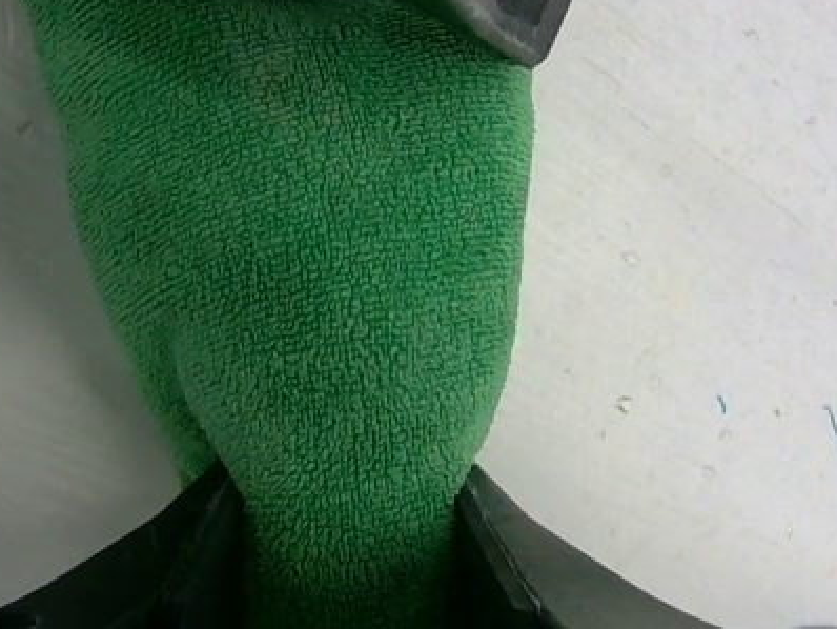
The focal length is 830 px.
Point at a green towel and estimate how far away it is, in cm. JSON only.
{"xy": [299, 160], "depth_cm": 11.3}
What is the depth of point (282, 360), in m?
0.115
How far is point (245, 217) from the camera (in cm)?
11.4
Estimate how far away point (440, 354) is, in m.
0.118
